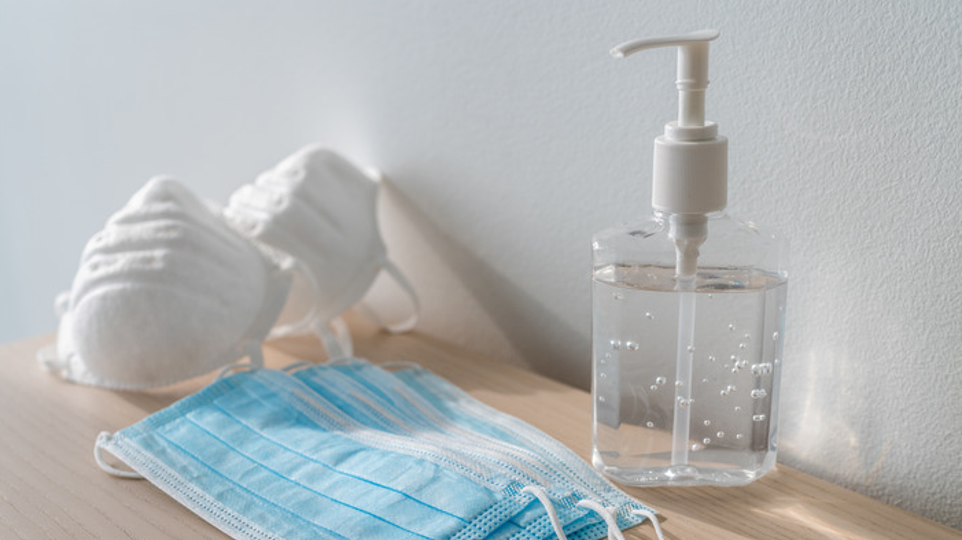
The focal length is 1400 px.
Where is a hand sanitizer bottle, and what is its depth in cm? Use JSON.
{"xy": [688, 314], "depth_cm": 50.9}
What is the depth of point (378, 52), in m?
0.666
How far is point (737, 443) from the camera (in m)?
0.517
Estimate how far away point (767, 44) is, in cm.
51.7
